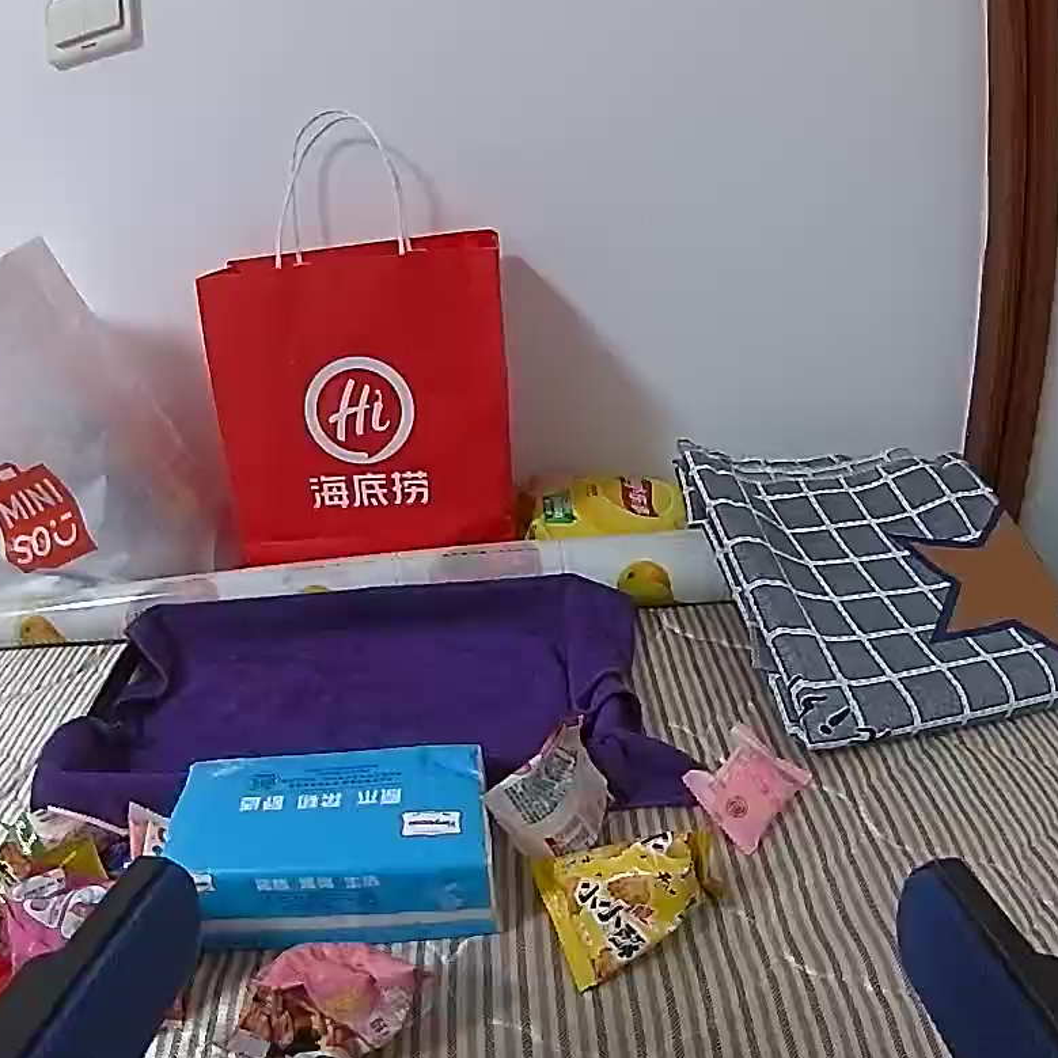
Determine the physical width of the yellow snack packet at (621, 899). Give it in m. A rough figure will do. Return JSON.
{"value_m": 0.07}
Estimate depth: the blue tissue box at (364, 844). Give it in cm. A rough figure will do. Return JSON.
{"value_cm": 35}
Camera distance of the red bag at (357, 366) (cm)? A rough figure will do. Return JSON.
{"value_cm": 58}
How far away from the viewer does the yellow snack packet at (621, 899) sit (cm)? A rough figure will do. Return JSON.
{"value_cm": 36}
